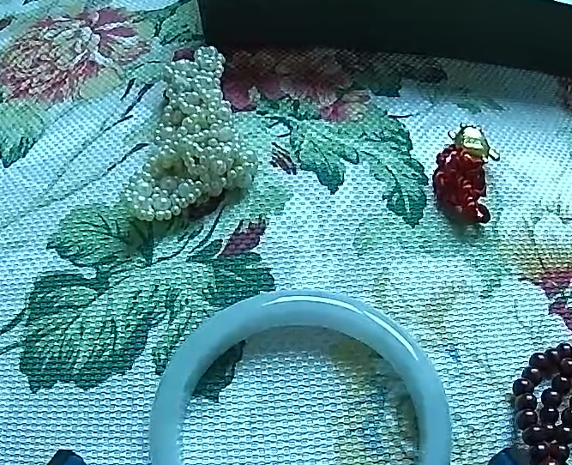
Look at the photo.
Query: Is the separation between the point at (508,453) and the camera under 5 centimeters?
Result: nope
Query: Estimate, in the real 3D scene, the distance from the point at (46,181) to the point at (508,453). Report lengths in cm.
Result: 15.7
Query: Does the point at (358,298) appear closer to the camera than the point at (555,88) in this picture?
Result: yep
Query: Let me check the distance from the point at (223,453) to the point at (304,216). Report lengths in cm.
Result: 7.1
Query: How far is it from the point at (358,298) over to the point at (373,362) (cm)?
Result: 1.8
